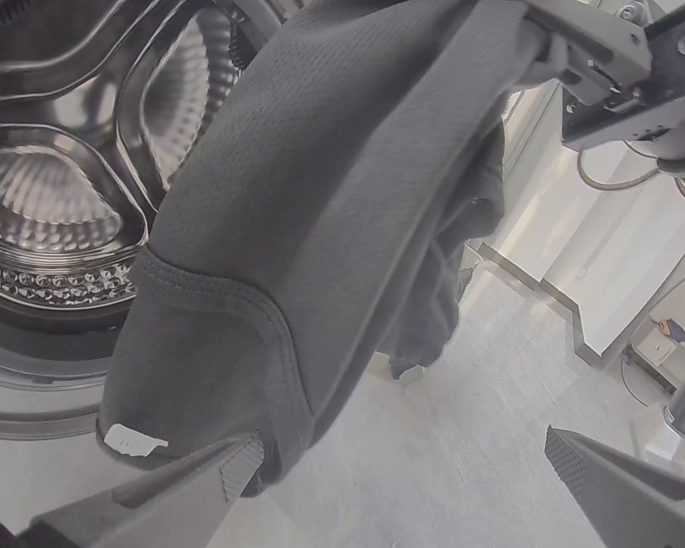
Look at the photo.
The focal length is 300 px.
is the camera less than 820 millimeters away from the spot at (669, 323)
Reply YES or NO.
NO
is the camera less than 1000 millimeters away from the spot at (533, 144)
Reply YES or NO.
NO
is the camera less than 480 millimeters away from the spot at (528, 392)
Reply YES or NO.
NO
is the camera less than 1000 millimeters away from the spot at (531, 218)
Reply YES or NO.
NO
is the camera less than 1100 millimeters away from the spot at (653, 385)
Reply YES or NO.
NO
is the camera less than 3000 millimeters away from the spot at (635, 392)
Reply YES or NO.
YES
